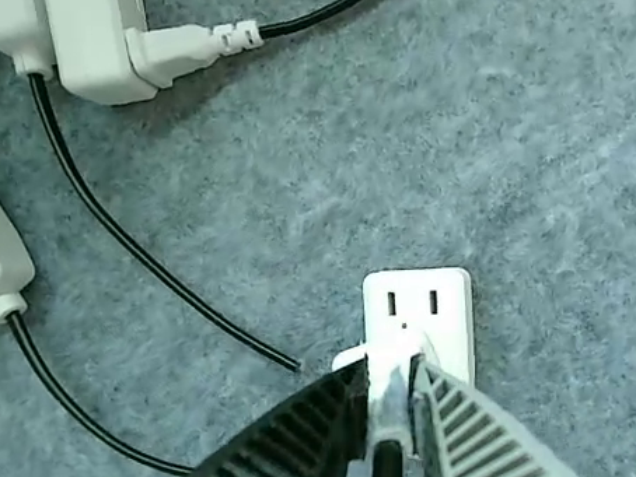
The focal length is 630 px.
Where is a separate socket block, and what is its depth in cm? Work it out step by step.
Position in the image: (429, 301)
Edges: (366, 330), (472, 325)
Apparent size = √((472 − 366)² + (330 − 325)²) = 106 px
True size ≈ 3.1 cm
Distance = focal length × true size ÷ apparent size = 630 × 3.1 ÷ 106 = 18.4 cm
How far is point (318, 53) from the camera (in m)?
0.199
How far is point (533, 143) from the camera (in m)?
0.191
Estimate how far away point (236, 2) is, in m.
0.202
